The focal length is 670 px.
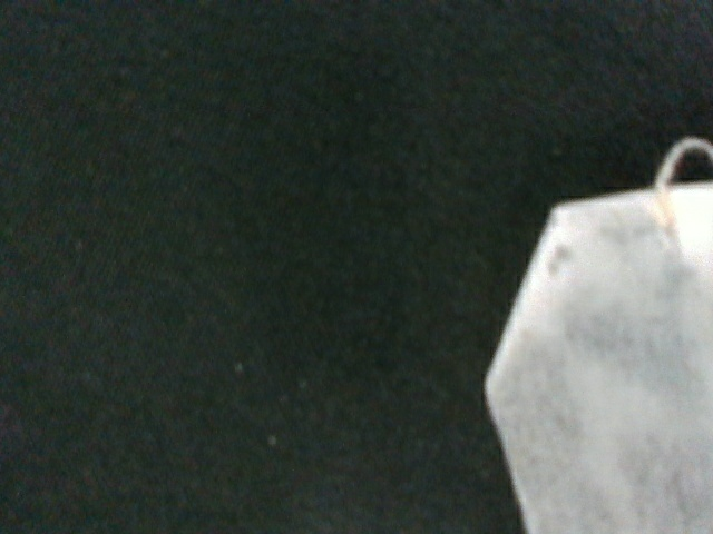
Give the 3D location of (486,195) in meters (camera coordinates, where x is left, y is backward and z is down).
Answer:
(-0.013, -0.068, -0.007)

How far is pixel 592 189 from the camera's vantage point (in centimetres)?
6.7

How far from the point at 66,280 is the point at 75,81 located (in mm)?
20

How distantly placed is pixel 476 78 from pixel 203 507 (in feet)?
0.17

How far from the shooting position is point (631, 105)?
0.220ft

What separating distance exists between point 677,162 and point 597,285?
1.6 cm

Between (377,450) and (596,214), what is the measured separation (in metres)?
0.03

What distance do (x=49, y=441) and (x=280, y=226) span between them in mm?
32

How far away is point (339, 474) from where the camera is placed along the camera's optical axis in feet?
0.22

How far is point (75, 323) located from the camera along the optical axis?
0.226 ft

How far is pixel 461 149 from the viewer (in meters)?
0.07

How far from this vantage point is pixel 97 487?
0.225ft

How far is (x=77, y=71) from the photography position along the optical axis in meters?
0.07

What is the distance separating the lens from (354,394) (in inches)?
2.67

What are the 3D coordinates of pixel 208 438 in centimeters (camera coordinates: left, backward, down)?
(1.5, -6.8, 1.7)

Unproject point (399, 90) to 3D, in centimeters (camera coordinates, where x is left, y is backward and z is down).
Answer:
(-0.4, -6.8, -1.8)

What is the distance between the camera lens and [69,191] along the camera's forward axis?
0.226ft
